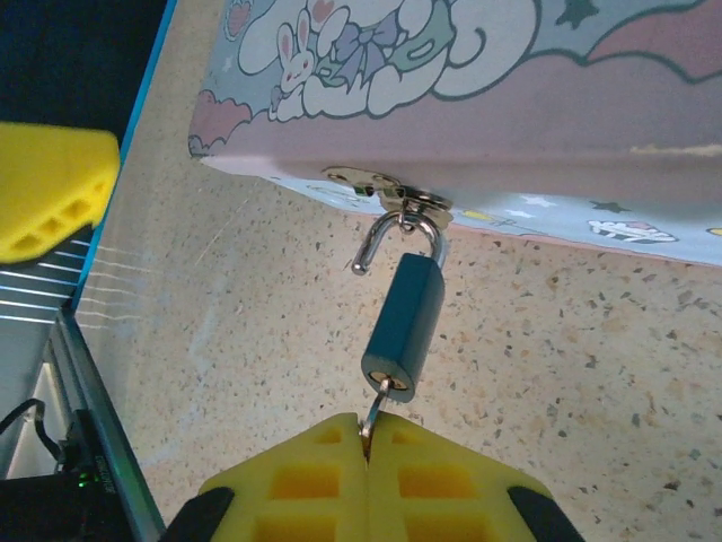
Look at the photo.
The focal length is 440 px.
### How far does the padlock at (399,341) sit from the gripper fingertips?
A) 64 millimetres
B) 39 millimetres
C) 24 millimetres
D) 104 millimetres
C

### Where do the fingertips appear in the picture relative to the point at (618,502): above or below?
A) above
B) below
A

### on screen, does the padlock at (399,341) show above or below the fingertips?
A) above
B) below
A

